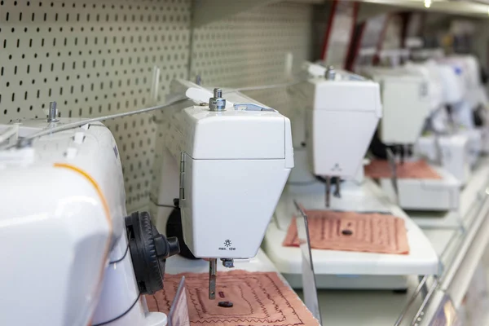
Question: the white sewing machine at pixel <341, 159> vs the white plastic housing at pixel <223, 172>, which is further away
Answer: That's the white sewing machine.

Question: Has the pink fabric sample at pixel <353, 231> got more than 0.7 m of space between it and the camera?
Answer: yes

